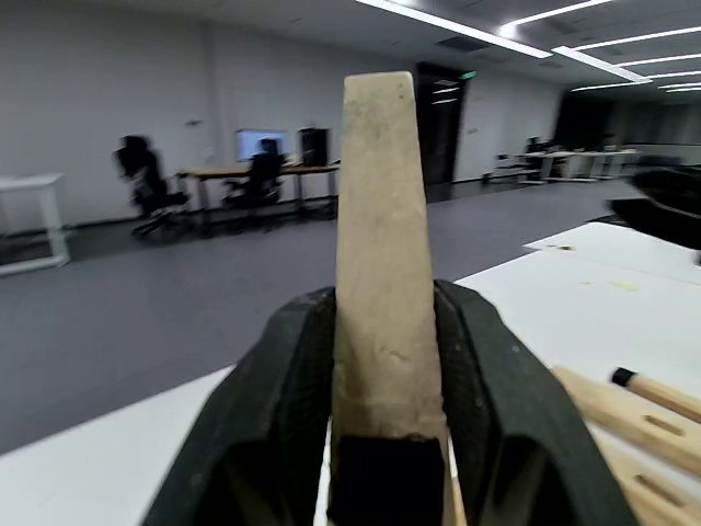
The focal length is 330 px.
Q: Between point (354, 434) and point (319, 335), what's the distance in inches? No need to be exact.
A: 1
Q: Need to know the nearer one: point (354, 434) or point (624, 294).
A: point (354, 434)
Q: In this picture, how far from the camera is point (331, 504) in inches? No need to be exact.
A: 3
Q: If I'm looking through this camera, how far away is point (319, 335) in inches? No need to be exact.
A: 3
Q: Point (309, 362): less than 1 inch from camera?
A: No.
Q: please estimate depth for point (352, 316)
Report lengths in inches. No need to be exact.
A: 3
